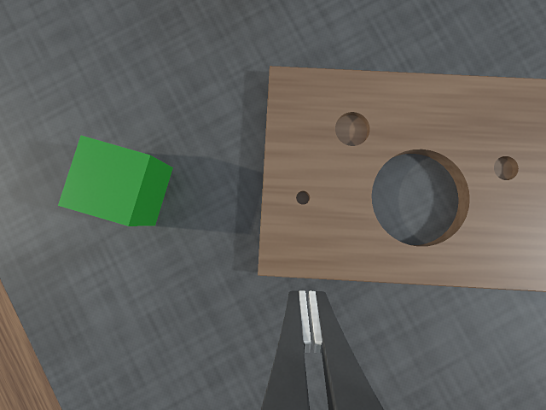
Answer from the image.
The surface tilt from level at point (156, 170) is 90 deg.
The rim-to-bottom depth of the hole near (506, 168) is 0.004 m.
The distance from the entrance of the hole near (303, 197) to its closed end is 0.005 m.
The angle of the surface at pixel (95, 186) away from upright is 90 deg.
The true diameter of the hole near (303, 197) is 0.007 m.
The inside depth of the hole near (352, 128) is 0.005 m.
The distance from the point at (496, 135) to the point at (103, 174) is 0.193 m.
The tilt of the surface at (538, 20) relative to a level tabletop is 0 deg.
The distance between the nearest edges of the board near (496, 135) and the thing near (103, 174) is 0.050 m.
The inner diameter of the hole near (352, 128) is 0.018 m.
